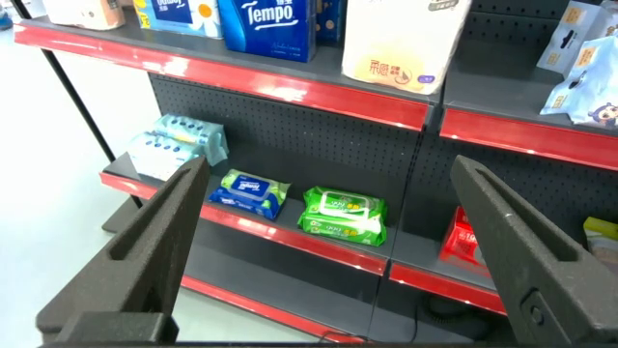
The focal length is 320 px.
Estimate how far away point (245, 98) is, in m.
0.838
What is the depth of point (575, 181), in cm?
69.9
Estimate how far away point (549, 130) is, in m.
0.399
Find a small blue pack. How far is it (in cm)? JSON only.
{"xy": [249, 189], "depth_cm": 76.6}
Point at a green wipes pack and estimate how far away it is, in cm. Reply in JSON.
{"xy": [344, 215], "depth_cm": 69.4}
